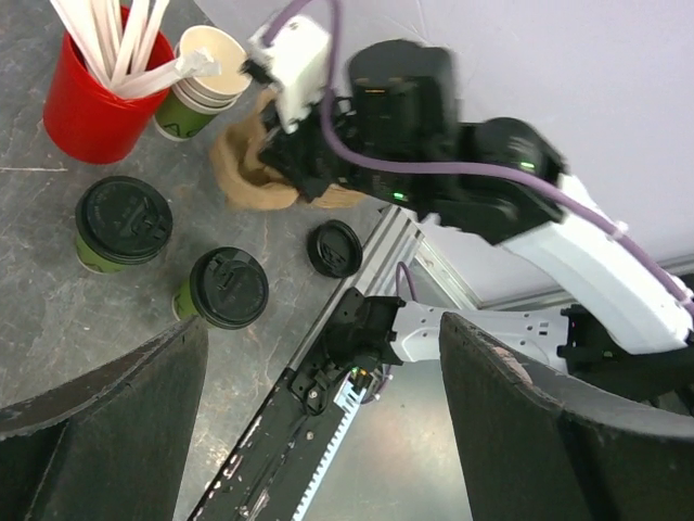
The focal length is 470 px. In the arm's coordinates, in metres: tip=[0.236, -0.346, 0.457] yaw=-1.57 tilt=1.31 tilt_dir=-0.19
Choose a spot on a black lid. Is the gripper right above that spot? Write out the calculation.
Black lid: at (123, 216)
Spot straight below the gripper: (81, 404)
Gap right in the image ≈ -0.009 m, ignoring height (the point only appears right of the landing spot because of the viewpoint)
Gap up in the image ≈ 0.167 m
Image right, in the arm's axes = (cos(yaw), sin(yaw)) = (cos(-1.57), sin(-1.57)) = (0.001, -1.000)
Image up, in the arm's axes = (-sin(yaw), cos(yaw)) = (1.000, 0.001)
Move = gap right * image right + gap up * image up = -0.009 * (0.001, -1.000) + 0.167 * (1.000, 0.001) = (0.167, 0.009) m
New position = tip + move = (0.236, -0.346) + (0.167, 0.009) = (0.403, -0.337) m
Distance to move = sqrt(0.167^2 + 0.009^2) = 0.167 m
Lined up (within 0.02 m)? 0.167 >= 0.02, so no
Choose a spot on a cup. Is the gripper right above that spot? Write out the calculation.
Cup: at (94, 122)
Spot straight below the gripper: (81, 404)
Gap right in the image ≈ -0.047 m, ignoring height (the point only appears right of the landing spot because of the viewpoint)
Gap up in the image ≈ 0.275 m
Image right, in the arm's axes = (cos(yaw), sin(yaw)) = (cos(-1.57), sin(-1.57)) = (0.001, -1.000)
Image up, in the arm's axes = (-sin(yaw), cos(yaw)) = (1.000, 0.001)
Move = gap right * image right + gap up * image up = -0.047 * (0.001, -1.000) + 0.275 * (1.000, 0.001) = (0.275, 0.047) m
New position = tip + move = (0.236, -0.346) + (0.275, 0.047) = (0.511, -0.299) m
Distance to move = sqrt(0.275^2 + 0.047^2) = 0.279 m
Lined up (within 0.02 m)? 0.279 >= 0.02, so no
